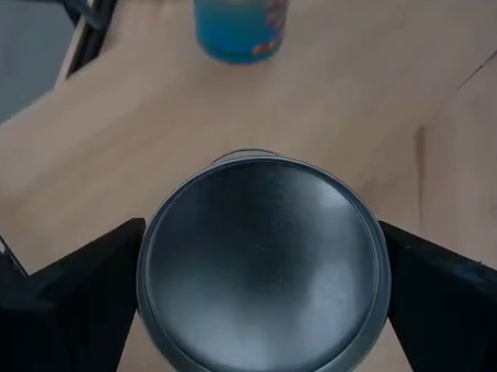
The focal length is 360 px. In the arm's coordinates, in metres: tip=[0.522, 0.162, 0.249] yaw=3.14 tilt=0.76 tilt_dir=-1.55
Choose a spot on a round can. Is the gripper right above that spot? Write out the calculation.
Round can: at (265, 268)
Where the gripper would land: (265, 240)
Error right in the image ≈ -0.001 m
Error up in the image ≈ -0.011 m
Image right, in the arm's axes = (cos(yaw), sin(yaw)) = (cos(3.14), sin(3.14)) = (-1.000, 0.002)
Image up, in the arm's axes = (-sin(yaw), cos(yaw)) = (-0.002, -1.000)
Move = error right × image right + error up × image up = -0.001 × (-1.000, 0.002) + (-0.011) × (-0.002, -1.000) = (0.001, 0.011) m
New position = tip + move = (0.522, 0.162) + (0.001, 0.011) = (0.523, 0.173) m
Distance to move = √(0.001² + 0.011²) = 0.011 m
Lined up (within 0.02 m)? 0.011 < 0.02, so yes
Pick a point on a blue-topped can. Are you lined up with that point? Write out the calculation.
Blue-topped can: at (241, 3)
Where the gripper would land: (265, 240)
Error right in the image ≈ -0.005 m
Error up in the image ≈ 0.152 m
Image right, in the arm's axes = (cos(yaw), sin(yaw)) = (cos(3.14), sin(3.14)) = (-1.000, 0.002)
Image up, in the arm's axes = (-sin(yaw), cos(yaw)) = (-0.002, -1.000)
Move = error right × image right + error up × image up = -0.005 × (-1.000, 0.002) + 0.152 × (-0.002, -1.000) = (0.005, -0.152) m
New position = tip + move = (0.522, 0.162) + (0.005, -0.152) = (0.527, 0.010) m
Distance to move = √(0.005² + (-0.152)²) = 0.152 m
Lined up (within 0.02 m)? 0.152 ≥ 0.02, so no
